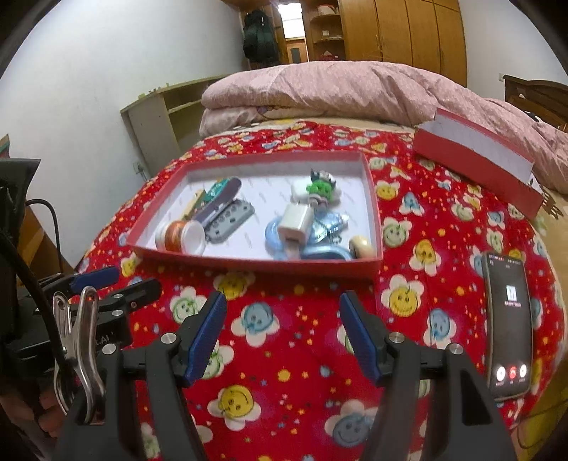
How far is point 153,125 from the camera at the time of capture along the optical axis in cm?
107.7

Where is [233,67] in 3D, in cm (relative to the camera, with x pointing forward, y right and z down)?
(208.8, -64.1, -216.8)

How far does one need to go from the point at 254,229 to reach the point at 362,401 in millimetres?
196

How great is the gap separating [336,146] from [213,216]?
11.01 inches

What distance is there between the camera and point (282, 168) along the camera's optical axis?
30.0 cm

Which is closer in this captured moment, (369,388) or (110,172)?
(369,388)

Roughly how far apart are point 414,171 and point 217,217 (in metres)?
0.30

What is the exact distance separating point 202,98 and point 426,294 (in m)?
0.95

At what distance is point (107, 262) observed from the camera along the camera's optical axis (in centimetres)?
24.4

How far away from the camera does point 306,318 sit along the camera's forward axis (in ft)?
0.55

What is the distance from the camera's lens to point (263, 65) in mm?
2263

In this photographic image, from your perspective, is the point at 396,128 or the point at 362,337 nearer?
the point at 362,337

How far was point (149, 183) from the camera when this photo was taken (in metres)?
0.42

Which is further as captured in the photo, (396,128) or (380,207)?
(396,128)

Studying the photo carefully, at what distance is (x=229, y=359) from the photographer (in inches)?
5.93

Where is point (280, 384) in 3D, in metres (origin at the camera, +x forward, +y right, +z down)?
(0.134, -0.002, 0.107)

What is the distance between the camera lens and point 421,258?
0.18m

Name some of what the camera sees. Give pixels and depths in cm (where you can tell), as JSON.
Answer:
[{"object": "orange pill bottle", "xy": [184, 235], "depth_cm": 19.6}, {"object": "small round cream ball", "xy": [361, 246], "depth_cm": 16.9}, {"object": "shallow red box", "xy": [248, 264], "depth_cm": 18.0}, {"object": "phone", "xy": [507, 326]}, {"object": "red box lid", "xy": [479, 160]}, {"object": "grey stapler", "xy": [227, 214], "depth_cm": 25.3}]
